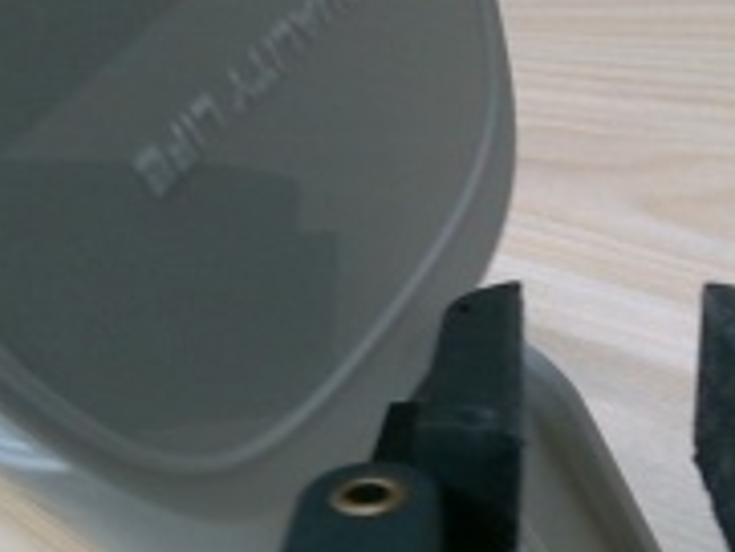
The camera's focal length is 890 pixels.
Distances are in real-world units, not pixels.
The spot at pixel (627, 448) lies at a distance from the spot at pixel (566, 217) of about 3.5 inches.
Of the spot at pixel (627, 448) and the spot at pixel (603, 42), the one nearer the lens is the spot at pixel (627, 448).
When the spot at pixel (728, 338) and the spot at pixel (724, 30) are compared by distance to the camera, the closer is the spot at pixel (728, 338).
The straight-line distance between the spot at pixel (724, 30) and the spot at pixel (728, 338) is 9.9 inches.
